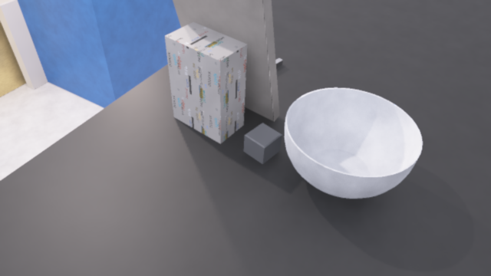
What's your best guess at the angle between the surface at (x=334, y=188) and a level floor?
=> ~74 deg
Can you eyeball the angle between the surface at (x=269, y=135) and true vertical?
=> ~90 deg
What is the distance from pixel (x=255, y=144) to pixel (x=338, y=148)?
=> ~5 inches
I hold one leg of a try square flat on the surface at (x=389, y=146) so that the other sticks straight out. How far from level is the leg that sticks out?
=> ~33 deg
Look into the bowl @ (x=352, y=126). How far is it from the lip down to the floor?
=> ~3 inches
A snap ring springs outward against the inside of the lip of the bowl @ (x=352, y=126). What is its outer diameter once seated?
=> ~6 inches
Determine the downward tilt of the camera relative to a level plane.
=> ~43 deg
